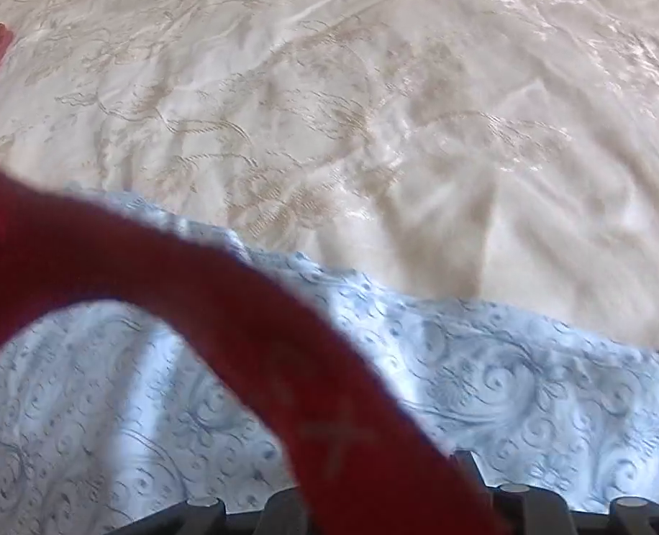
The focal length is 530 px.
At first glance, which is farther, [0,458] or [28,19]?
[28,19]

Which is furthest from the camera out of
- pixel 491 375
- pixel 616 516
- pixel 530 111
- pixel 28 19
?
pixel 28 19

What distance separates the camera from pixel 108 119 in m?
0.344

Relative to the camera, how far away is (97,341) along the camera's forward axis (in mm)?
221

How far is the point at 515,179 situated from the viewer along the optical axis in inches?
9.51

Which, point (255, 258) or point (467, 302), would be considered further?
point (255, 258)

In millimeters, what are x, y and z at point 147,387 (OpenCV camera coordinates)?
(-72, 44, 197)

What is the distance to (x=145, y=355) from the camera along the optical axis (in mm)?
206

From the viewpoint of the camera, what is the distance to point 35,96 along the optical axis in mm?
397

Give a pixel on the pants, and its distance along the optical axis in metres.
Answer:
[553,388], 0.165 metres

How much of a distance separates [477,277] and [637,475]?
100 mm

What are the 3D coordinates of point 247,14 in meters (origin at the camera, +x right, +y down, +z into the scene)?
(-0.073, -0.206, 0.402)

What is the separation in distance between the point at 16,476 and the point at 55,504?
0.031 m

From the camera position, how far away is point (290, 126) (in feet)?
0.980

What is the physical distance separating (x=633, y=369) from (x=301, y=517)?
135mm

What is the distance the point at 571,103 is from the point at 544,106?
0.053ft

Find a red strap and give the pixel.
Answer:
(337,431)

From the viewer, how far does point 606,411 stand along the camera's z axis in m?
0.155

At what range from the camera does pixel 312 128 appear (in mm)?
294
